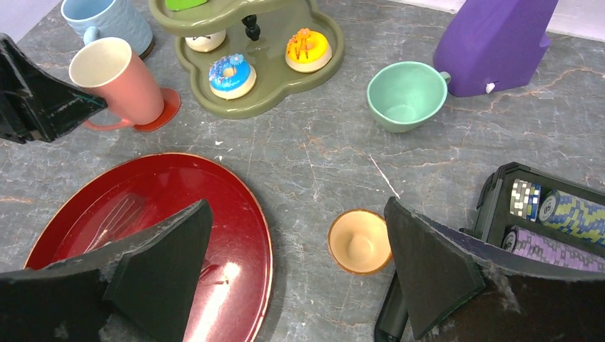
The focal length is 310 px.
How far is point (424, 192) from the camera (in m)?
0.370
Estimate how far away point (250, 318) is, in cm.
33.1
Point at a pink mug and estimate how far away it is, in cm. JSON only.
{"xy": [141, 103], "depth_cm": 41.9}
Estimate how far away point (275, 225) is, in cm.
37.6
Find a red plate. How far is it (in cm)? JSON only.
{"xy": [148, 188], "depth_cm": 41.4}
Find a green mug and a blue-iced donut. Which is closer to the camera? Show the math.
Green mug: at (408, 85), depth ≈ 40.0 cm
Blue-iced donut: at (232, 75), depth ≈ 44.9 cm
Depths: 40.0 < 44.9
Closer to the camera: green mug
